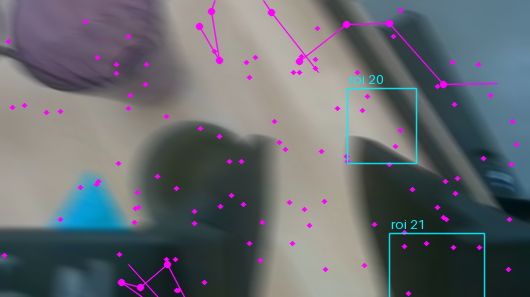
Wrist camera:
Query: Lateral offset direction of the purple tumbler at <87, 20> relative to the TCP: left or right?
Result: Left
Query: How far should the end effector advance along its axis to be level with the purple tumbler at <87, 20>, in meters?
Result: 0.183 meters
